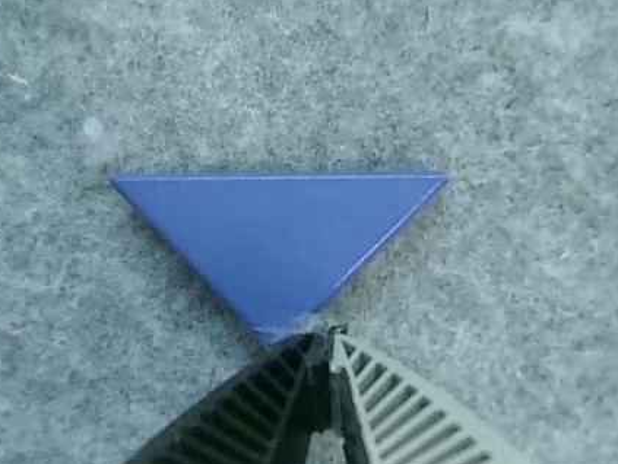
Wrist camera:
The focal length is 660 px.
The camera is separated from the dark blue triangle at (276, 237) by 0.12 metres.
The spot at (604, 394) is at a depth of 0.12 metres.
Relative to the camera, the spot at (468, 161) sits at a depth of 0.13 metres.
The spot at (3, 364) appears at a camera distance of 0.13 metres.
